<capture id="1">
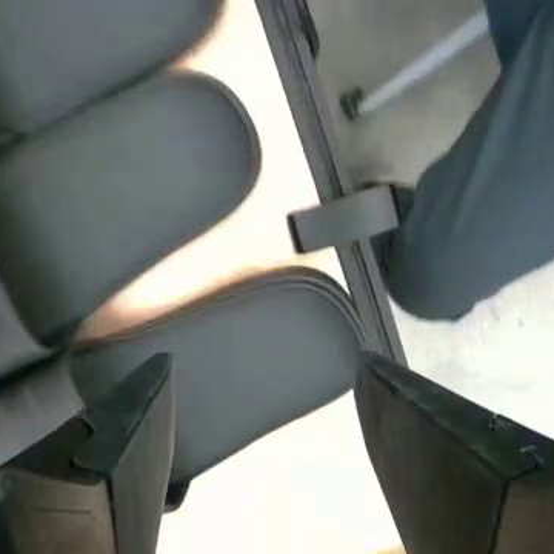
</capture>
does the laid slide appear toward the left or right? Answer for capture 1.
left
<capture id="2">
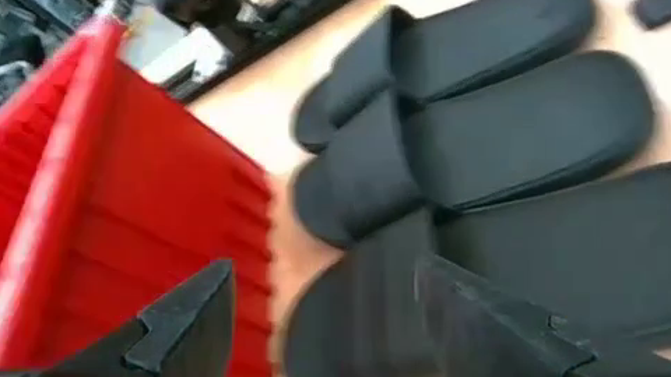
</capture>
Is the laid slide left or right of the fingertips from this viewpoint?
right
